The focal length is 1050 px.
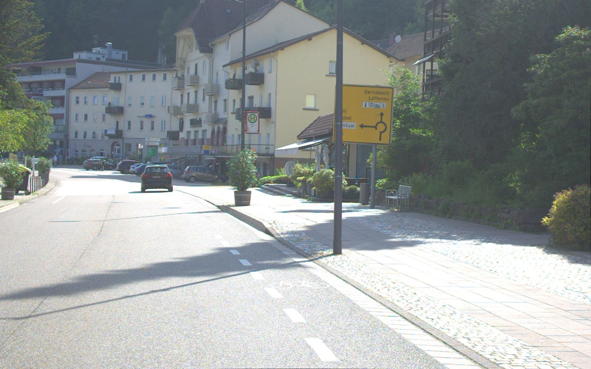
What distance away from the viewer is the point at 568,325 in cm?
1053

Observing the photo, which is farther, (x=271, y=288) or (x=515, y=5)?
(x=515, y=5)

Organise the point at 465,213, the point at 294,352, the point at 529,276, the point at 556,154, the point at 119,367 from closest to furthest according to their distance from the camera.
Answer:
the point at 119,367 → the point at 294,352 → the point at 529,276 → the point at 556,154 → the point at 465,213

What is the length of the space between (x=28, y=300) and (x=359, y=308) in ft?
12.5

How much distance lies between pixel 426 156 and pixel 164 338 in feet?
99.7

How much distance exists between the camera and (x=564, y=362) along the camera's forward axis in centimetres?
850

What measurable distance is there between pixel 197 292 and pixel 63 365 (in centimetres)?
480

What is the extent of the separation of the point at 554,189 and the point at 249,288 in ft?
41.8

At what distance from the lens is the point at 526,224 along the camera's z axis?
2409 cm

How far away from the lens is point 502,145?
3364 centimetres

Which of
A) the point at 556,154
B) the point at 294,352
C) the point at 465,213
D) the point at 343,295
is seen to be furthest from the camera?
the point at 465,213

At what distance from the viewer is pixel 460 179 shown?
31.7 metres

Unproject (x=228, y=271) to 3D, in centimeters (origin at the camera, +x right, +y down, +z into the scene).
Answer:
(-95, 131, 1539)

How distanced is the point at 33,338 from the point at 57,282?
4.49 metres

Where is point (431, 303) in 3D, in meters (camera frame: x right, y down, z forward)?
(1.58, 1.39, 12.06)

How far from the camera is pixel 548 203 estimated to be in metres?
23.8

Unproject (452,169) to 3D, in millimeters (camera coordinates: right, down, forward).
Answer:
(5071, -354, 33620)

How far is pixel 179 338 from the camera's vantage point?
9430 millimetres

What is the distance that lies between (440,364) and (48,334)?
12.1ft

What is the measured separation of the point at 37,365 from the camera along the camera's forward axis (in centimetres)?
813

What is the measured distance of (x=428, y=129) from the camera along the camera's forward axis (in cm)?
3744

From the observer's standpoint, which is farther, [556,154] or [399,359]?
[556,154]
